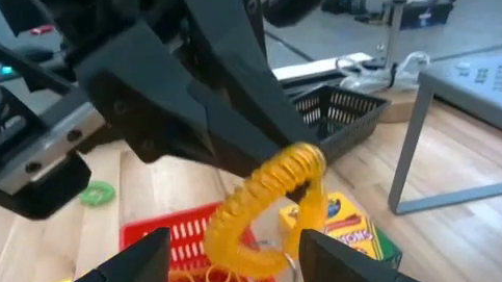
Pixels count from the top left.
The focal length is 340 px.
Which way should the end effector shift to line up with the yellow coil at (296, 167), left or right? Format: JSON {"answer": "right"}
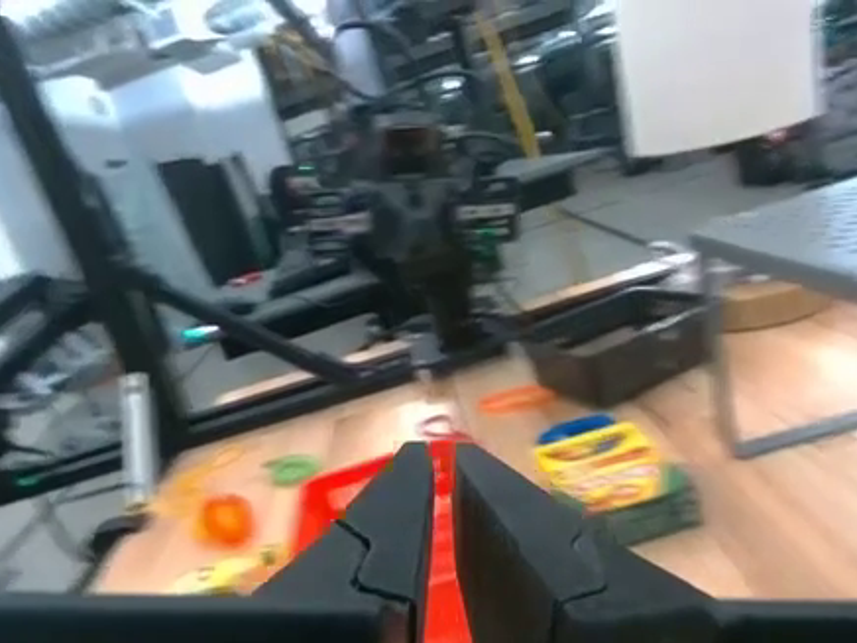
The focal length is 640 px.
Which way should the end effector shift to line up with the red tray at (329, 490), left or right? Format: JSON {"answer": "left"}
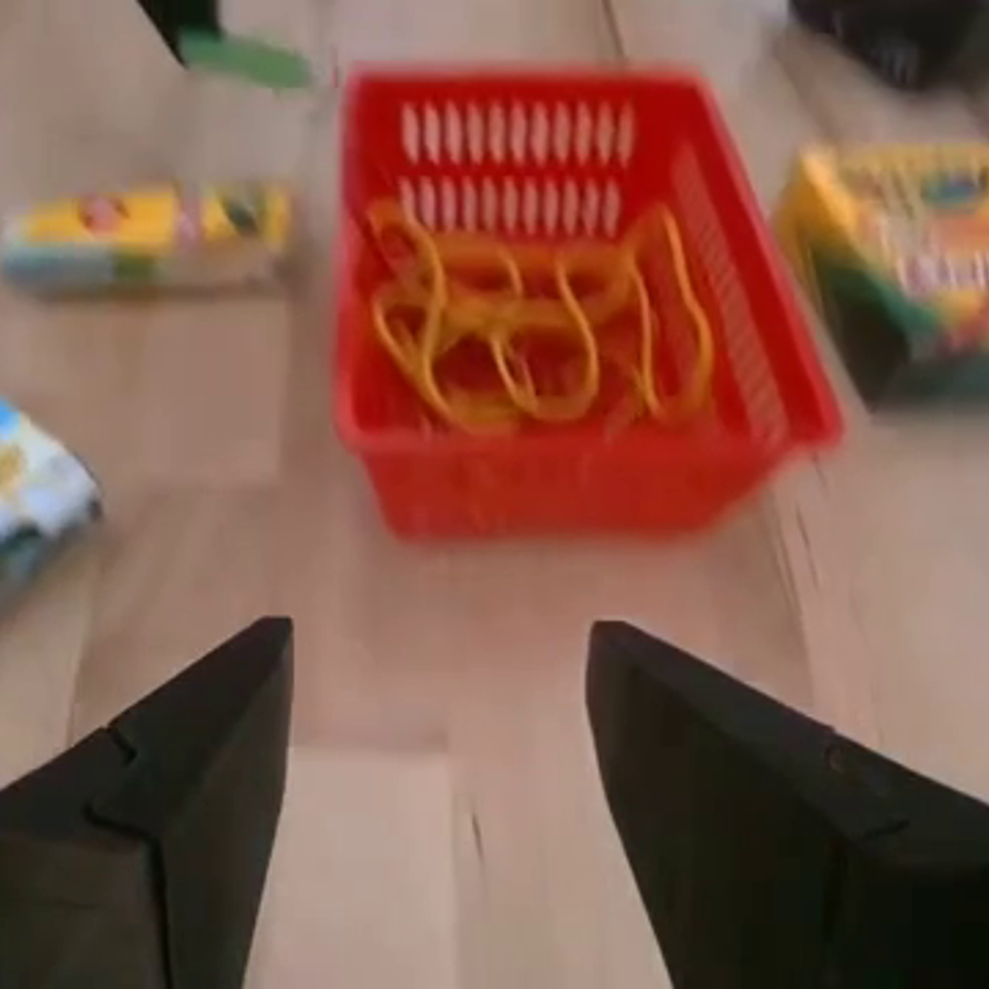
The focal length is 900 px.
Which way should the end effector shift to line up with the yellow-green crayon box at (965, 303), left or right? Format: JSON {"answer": "right"}
